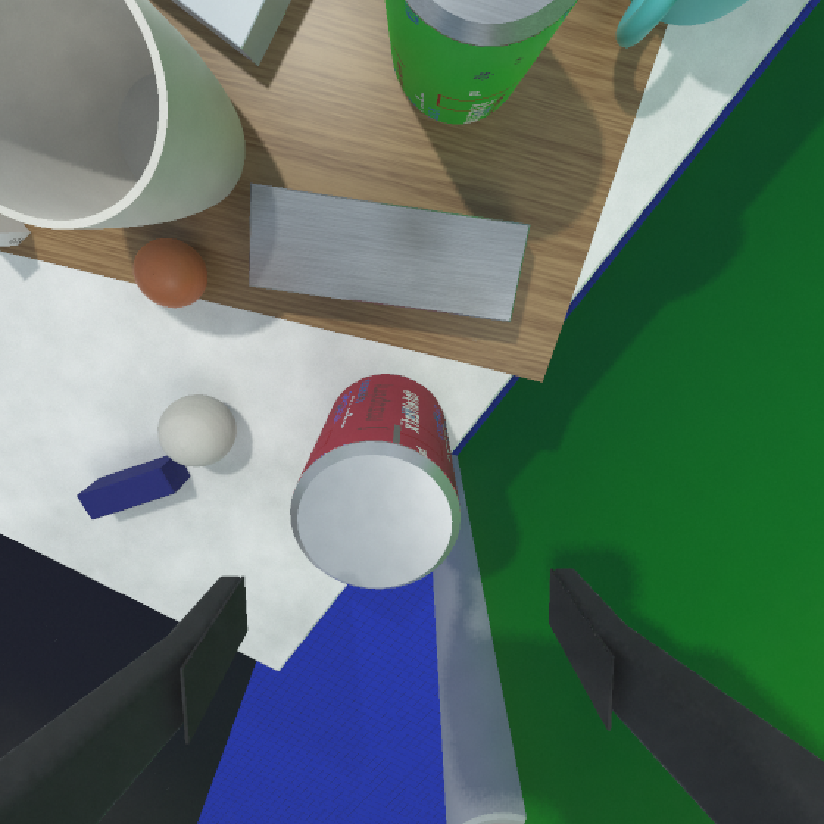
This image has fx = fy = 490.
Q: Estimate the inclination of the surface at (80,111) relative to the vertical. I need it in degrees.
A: 9
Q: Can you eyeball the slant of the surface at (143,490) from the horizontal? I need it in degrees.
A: 0
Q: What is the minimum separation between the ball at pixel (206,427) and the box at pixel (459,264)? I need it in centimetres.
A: 7.4
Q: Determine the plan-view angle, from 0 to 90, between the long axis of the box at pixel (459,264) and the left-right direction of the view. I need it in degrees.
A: 8
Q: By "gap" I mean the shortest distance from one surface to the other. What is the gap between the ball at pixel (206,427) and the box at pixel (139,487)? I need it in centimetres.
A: 1.3
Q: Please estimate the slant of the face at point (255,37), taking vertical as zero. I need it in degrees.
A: 1
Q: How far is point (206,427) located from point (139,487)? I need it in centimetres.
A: 7.0
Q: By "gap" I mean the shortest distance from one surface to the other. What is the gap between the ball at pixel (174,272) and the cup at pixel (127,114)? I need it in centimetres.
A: 1.1
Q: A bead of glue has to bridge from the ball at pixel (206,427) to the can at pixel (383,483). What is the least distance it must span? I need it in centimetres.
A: 5.2
